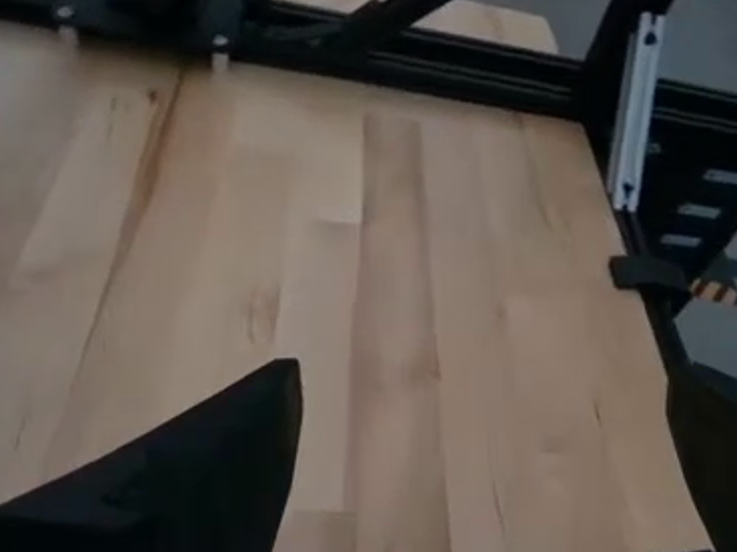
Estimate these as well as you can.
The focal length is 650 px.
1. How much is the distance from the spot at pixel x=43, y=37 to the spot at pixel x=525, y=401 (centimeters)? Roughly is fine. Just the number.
43
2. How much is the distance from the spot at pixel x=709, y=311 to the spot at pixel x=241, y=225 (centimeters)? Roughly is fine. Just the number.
164
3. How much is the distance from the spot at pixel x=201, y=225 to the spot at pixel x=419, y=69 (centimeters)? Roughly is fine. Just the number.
24
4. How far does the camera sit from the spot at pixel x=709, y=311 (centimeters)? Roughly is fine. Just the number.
169
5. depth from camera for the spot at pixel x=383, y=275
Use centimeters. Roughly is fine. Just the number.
40
